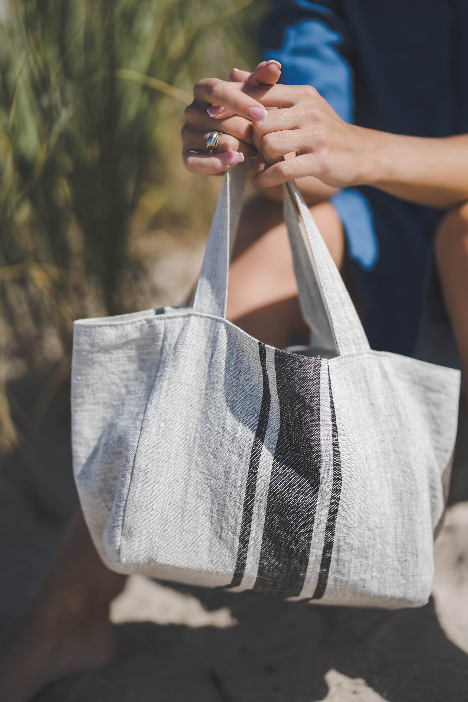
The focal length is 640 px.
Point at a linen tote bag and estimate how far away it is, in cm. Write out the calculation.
Pixel: (262, 441)
Opposite edges: (76, 354), (437, 522)
Size in the image = sqrt((437 - 76)^2 + (522 - 354)^2) = 398 px
Physical size: about 33.0 cm
Distance from the camera = focal length * physical size / size in the image = 640 * 33.0 / 398 = 53.1 cm
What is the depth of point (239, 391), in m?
0.53
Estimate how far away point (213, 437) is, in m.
0.53
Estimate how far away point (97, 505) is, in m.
0.57
